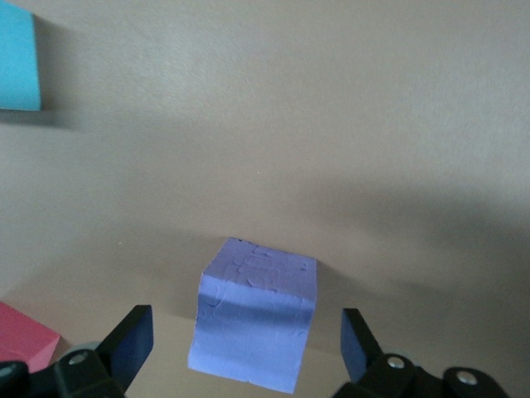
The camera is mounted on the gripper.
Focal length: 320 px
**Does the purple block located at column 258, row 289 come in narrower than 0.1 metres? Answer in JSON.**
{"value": true}

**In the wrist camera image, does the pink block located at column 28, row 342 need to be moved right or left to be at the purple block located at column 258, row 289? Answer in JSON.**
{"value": "right"}

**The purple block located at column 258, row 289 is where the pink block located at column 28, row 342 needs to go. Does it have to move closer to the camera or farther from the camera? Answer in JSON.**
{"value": "closer"}

